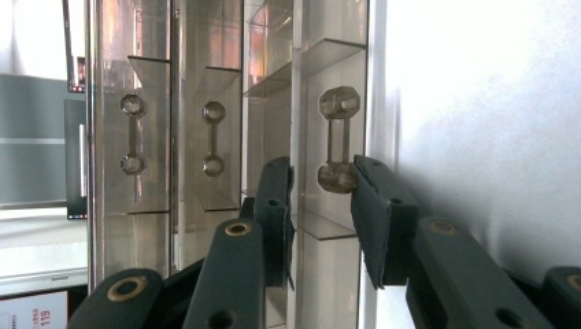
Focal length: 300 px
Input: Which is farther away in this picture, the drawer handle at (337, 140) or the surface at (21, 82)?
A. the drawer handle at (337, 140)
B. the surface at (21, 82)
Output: B.
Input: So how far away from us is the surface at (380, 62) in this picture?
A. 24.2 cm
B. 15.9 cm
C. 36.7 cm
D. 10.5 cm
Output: D.
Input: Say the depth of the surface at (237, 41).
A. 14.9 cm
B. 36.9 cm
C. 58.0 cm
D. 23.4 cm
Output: A.
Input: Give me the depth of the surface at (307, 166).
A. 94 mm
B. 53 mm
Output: A.
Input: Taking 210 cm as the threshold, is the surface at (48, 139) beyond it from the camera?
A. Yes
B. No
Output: B.
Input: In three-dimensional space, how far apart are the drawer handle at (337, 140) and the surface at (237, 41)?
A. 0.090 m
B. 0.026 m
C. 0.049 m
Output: A.
